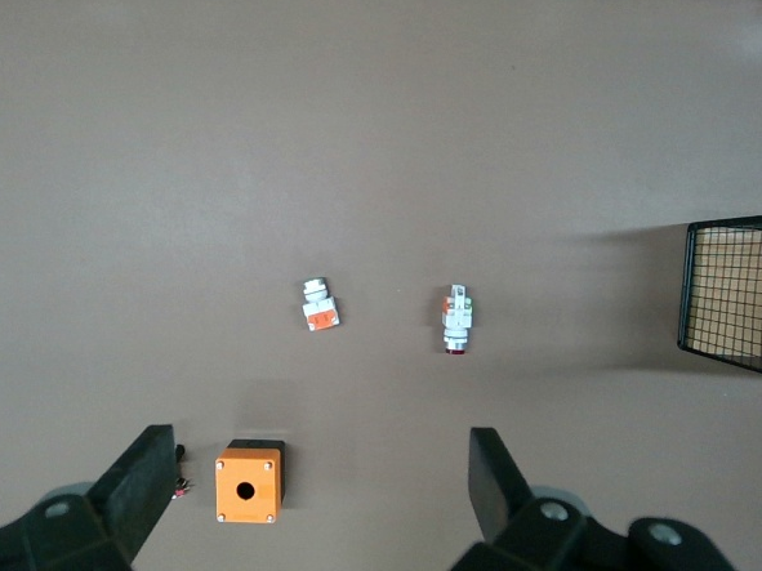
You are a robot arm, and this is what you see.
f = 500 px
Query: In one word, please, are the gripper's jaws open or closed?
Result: Open
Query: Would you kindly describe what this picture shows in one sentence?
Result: A robot gripper is over a plain grayish surface holding an orange and black box with a round hole, two small white parts with colored sections, and a black wire mesh basket at the right edge.
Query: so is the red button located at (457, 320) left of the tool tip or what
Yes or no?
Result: no
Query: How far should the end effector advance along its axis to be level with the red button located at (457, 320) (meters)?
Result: The fingertips would draw level with the red button located at (457, 320) after a forward move of 0.426m.
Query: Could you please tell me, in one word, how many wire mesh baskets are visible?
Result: One
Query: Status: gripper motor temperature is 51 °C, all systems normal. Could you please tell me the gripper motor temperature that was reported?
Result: It is 51 °C.
